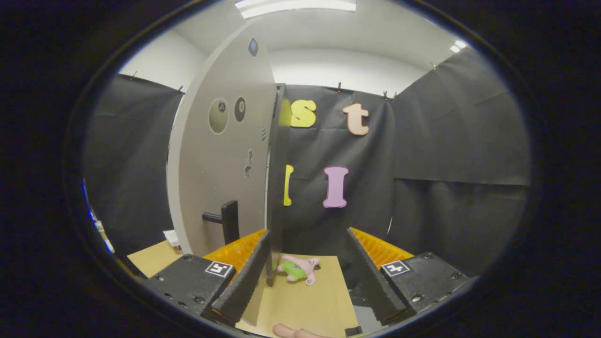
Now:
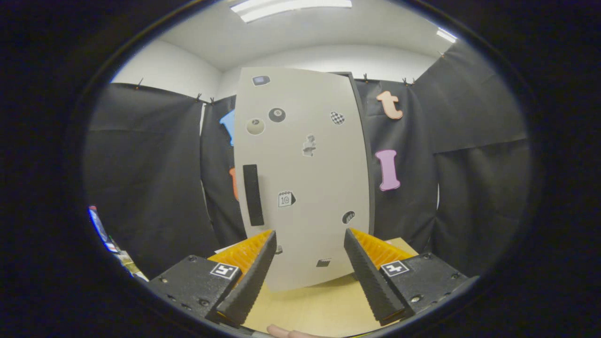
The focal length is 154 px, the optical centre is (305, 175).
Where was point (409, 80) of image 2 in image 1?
[390, 94]
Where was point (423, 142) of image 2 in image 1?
[385, 163]
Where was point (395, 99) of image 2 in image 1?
[365, 113]
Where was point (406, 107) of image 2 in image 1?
[375, 124]
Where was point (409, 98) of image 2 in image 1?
[384, 114]
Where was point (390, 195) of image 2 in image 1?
[335, 213]
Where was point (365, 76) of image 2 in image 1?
[339, 85]
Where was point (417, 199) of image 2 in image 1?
[364, 221]
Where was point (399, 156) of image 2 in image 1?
[352, 175]
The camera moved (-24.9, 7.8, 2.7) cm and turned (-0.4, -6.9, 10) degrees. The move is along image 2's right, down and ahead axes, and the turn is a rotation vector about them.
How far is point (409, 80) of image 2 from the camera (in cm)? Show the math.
In image 1: (390, 94)
Lens distortion: too large to triangulate
Depth ≈ 90.7 cm
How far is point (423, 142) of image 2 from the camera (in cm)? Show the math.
In image 1: (385, 163)
Lens distortion: too large to triangulate
Depth ≈ 93.1 cm
